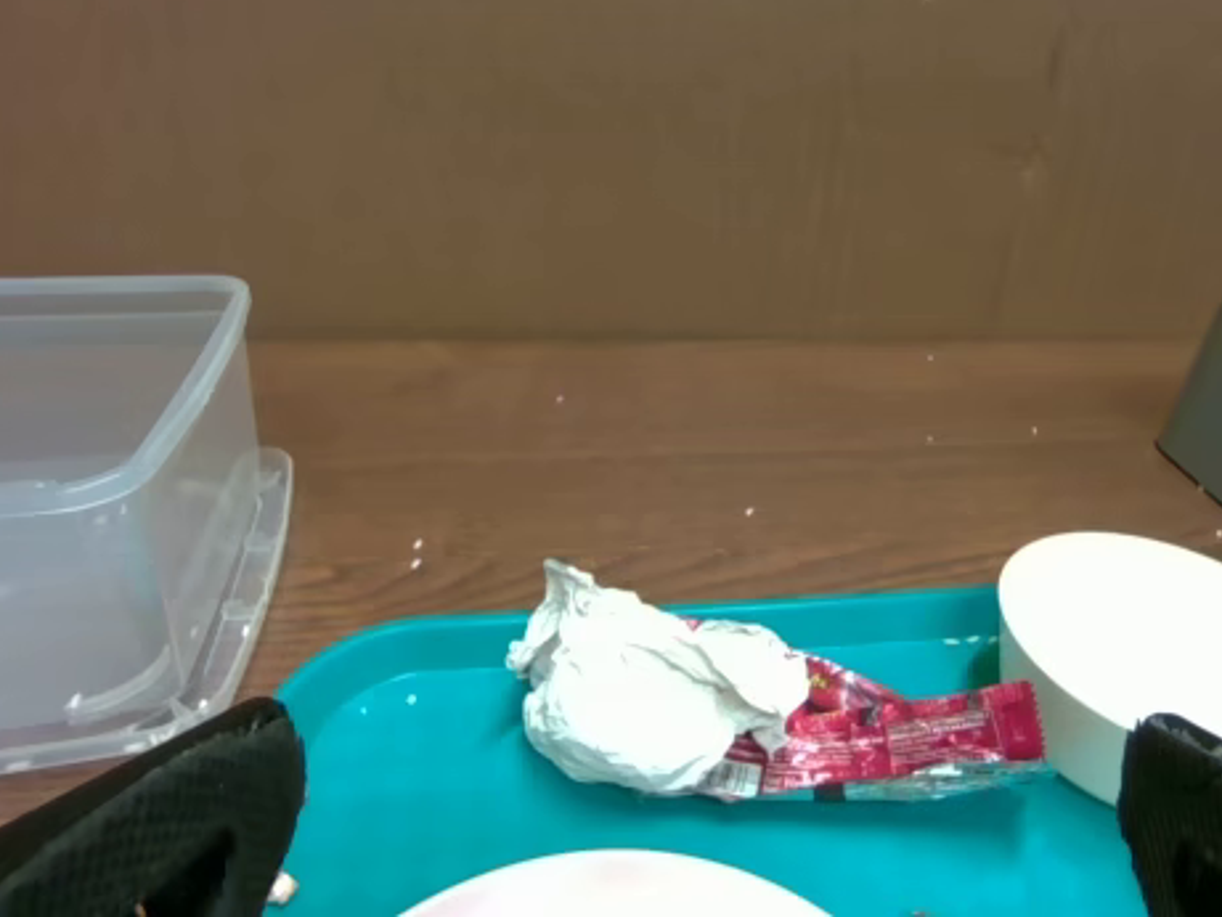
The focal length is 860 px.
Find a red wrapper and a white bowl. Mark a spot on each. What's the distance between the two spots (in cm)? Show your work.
Red wrapper: at (881, 746), depth: about 28.0 cm
White bowl: at (1146, 629), depth: about 31.4 cm
Offset in the image plane: about 10.8 cm
Depth offset = 31.4 - 28.0 = 3.4 cm
Straight-line distance = sqrt(offset in the image plane^2 + depth offset^2) = sqrt(10.8^2 + 3.4^2) = 11.3 cm
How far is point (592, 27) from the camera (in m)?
0.52
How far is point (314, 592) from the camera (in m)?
0.36
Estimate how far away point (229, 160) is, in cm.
52.4
